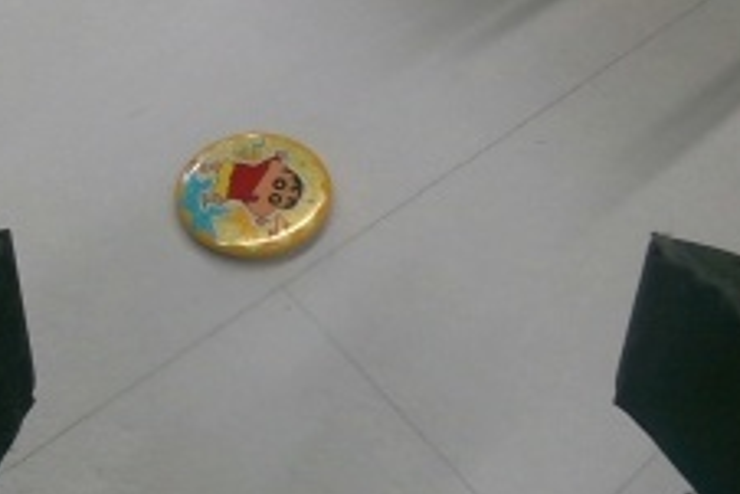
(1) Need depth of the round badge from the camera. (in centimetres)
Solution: 19.8 centimeters
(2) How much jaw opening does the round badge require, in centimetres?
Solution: 4.4 centimeters
